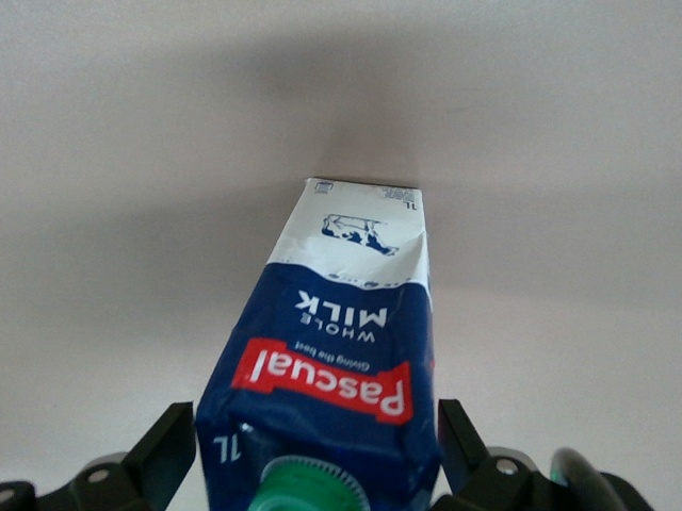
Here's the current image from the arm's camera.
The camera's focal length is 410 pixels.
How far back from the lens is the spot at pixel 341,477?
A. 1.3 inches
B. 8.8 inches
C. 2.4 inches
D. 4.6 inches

D

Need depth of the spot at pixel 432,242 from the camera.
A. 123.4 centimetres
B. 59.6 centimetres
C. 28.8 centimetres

C

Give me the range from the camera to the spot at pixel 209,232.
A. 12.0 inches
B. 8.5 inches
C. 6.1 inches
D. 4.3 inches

A

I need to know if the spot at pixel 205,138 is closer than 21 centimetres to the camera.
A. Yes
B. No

B

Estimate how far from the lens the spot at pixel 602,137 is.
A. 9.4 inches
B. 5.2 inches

A

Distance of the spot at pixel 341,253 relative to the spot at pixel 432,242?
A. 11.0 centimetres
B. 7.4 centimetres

A

